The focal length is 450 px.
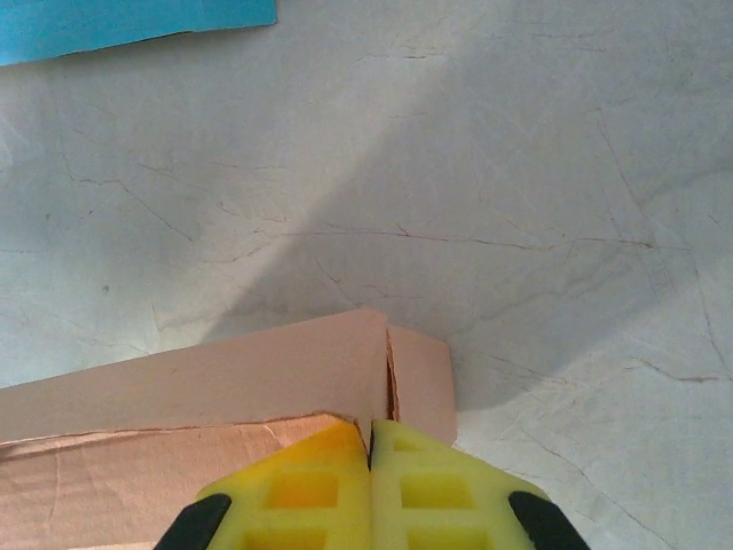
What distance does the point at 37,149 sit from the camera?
267 millimetres

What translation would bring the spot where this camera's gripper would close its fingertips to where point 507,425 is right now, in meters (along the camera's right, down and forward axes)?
(0.060, 0.028, 0.096)

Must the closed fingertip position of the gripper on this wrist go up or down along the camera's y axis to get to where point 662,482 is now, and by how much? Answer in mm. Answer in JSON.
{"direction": "down", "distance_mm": 45}

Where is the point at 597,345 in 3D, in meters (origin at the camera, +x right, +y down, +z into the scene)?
(0.095, 0.028, 0.179)

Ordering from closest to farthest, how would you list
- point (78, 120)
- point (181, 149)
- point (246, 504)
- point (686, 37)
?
1. point (246, 504)
2. point (686, 37)
3. point (181, 149)
4. point (78, 120)

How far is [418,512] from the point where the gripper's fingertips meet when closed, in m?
0.03

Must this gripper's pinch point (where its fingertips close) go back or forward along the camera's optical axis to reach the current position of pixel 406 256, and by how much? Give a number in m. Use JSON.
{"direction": "forward", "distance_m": 0.109}

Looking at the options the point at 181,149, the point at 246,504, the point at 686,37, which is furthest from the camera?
the point at 181,149

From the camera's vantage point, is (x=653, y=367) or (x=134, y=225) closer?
(x=653, y=367)

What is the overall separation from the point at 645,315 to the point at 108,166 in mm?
276

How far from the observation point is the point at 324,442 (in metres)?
0.08

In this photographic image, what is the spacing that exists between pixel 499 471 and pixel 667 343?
141 mm

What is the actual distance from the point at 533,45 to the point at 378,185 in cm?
8.7

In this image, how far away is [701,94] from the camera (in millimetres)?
169

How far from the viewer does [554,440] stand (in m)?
0.18

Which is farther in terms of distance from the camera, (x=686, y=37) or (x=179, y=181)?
(x=179, y=181)

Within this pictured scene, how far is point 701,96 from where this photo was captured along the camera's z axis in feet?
0.56

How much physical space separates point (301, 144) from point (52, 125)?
0.16 meters

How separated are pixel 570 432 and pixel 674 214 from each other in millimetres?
95

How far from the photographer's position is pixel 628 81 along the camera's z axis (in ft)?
0.58

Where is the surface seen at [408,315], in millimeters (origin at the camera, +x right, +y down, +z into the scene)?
(21, 17, 202)

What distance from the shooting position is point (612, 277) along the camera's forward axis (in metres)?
0.18

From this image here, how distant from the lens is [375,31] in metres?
0.21

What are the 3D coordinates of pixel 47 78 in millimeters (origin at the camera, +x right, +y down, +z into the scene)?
(-186, -118, 265)

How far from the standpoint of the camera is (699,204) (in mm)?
170

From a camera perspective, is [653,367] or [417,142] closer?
[653,367]
